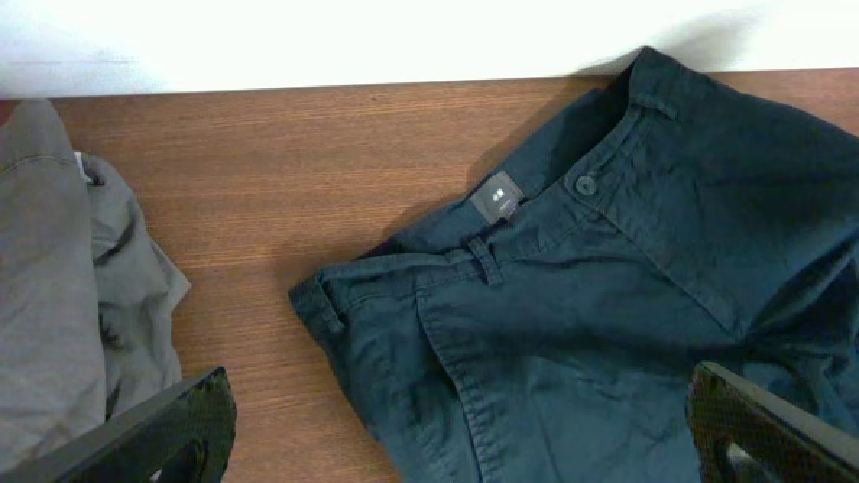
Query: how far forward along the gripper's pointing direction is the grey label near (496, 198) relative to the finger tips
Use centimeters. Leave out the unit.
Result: 29.6
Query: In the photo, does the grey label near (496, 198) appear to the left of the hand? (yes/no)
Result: No.
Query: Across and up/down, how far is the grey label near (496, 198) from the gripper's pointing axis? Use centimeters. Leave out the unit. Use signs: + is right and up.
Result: +2.7, -8.4
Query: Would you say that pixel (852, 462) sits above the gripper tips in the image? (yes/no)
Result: No.
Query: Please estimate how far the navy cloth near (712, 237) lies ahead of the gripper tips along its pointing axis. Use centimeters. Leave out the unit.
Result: 28.5
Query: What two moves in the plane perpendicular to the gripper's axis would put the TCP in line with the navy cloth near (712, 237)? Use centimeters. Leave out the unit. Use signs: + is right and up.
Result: +21.3, -11.5
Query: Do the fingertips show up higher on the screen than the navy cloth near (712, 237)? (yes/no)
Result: No.
